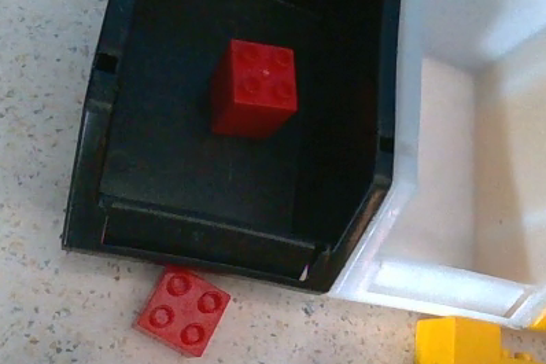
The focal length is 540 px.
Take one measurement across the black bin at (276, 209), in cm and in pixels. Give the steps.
Actual size ≈ 11.9 cm
Edge pixels: (95, 59), (393, 110)
Size in the image = √((393 − 95)² + (110 − 59)²) = 302 px
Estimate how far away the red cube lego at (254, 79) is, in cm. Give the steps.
Actual size ≈ 4.6 cm
Edge pixels: (254, 43), (254, 138)
Size in the image = 138 − 43 = 95 px
Distance = focal length × actual size ÷ size in the image = 540 × 4.6 ÷ 95 = 26.1 cm
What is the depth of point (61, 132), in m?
0.249
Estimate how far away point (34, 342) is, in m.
0.228
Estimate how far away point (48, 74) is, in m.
0.252
